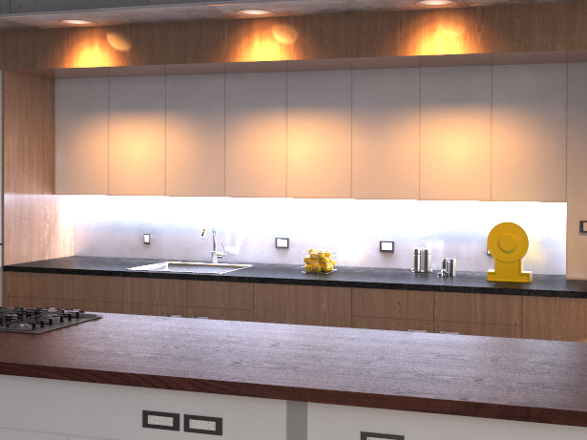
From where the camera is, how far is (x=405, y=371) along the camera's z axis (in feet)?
10.6

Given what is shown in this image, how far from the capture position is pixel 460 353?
139 inches

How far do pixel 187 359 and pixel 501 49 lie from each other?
2.64 metres

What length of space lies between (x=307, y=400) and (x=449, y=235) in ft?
9.98

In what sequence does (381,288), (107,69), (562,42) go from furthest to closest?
(107,69)
(381,288)
(562,42)

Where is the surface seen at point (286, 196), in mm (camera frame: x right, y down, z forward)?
(-44, -170, 6024)

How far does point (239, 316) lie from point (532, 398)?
9.91ft

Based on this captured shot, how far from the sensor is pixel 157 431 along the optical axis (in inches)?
134

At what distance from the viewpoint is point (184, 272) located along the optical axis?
19.1 feet

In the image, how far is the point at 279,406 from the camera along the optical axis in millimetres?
3186

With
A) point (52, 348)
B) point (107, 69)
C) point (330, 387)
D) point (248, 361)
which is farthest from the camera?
point (107, 69)

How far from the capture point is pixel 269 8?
5105 millimetres

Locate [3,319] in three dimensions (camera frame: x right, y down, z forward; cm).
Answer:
(-147, 50, 451)

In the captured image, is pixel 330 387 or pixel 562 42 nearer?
pixel 330 387

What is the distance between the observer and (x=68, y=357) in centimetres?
358

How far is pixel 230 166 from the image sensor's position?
618 centimetres

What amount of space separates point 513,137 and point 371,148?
969mm

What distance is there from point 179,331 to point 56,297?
2.31 m

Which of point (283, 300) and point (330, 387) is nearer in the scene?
point (330, 387)

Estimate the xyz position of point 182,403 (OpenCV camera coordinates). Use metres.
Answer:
(-0.42, 0.70, 3.34)

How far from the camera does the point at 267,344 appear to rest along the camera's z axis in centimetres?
379

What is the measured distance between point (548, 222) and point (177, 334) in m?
2.76

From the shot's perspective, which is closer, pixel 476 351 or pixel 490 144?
pixel 476 351
